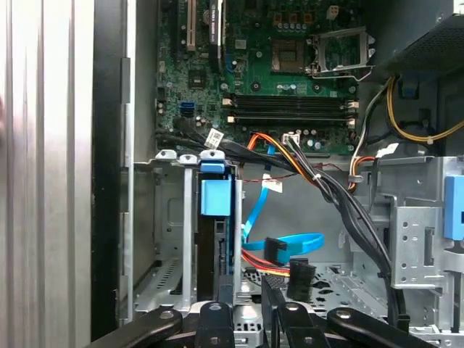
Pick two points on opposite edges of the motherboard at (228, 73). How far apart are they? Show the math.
Actual size: about 23.8 cm
Edges: (158, 71), (355, 79)
Size in pixels = sqrt((355 - 158)^2 + (79 - 71)^2) = 197 px
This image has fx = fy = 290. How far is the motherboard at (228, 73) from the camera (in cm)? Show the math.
Distance from the camera = focal length * actual size / size in pixels = 290 * 23.8 / 197 = 35.0 cm
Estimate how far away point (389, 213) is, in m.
0.357
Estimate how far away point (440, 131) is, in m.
0.352
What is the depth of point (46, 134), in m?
0.369
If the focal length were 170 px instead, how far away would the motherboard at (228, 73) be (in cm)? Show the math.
Distance from the camera = focal length * actual size / size in pixels = 170 * 23.8 / 197 = 20.5 cm
